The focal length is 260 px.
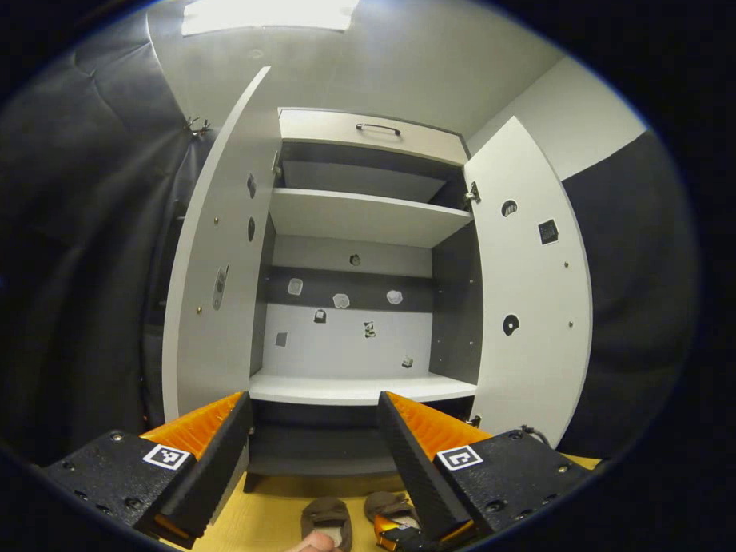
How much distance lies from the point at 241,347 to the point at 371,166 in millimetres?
585

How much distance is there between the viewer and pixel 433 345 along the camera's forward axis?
0.70 m

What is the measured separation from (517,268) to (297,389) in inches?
18.67

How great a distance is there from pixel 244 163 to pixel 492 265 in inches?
18.63

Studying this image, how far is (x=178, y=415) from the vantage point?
122mm

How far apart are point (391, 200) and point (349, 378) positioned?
1.633 ft

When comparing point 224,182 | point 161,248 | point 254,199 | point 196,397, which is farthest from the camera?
point 161,248

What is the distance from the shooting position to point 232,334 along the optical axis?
0.911 ft

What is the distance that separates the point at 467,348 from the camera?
1.728ft

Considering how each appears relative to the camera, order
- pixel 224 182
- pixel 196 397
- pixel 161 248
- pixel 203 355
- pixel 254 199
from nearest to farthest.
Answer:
1. pixel 196 397
2. pixel 203 355
3. pixel 224 182
4. pixel 254 199
5. pixel 161 248

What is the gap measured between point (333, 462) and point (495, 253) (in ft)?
1.96

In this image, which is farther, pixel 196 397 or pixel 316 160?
pixel 316 160

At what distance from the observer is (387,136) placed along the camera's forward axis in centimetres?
56.6

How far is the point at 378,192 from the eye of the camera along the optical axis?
0.77 meters

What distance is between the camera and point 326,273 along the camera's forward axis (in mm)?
687

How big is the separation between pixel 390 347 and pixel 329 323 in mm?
188

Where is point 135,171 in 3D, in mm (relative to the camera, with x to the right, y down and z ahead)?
(-650, -368, 449)

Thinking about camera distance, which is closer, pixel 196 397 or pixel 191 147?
pixel 196 397

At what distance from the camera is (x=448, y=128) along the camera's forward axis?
1.71 meters

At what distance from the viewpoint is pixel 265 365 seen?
1.977 ft

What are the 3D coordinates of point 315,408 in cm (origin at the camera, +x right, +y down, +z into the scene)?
(-12.6, 40.9, 59.6)

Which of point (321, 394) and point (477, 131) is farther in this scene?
point (477, 131)

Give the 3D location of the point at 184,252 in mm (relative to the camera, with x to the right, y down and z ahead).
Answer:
(-139, -22, 158)
